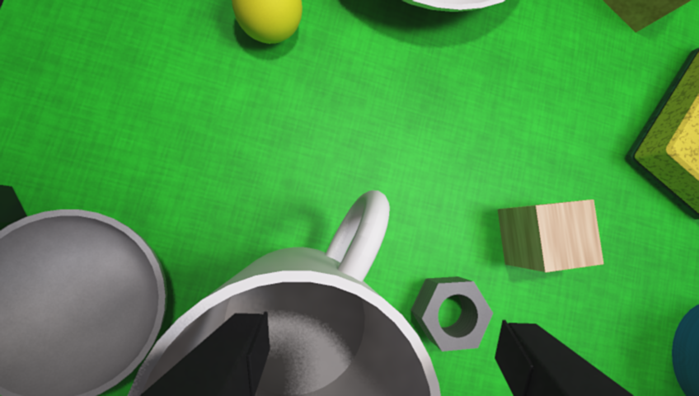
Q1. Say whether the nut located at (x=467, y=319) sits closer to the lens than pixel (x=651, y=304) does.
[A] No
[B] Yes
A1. B

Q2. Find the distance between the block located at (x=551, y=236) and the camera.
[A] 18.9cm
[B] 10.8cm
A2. A

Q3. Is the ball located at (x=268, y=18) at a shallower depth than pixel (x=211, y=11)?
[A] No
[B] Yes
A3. B

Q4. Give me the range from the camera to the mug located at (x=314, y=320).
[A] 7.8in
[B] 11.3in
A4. A

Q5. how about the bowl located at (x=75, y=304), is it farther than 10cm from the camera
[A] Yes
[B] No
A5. A

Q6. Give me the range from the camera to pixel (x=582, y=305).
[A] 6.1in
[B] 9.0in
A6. B

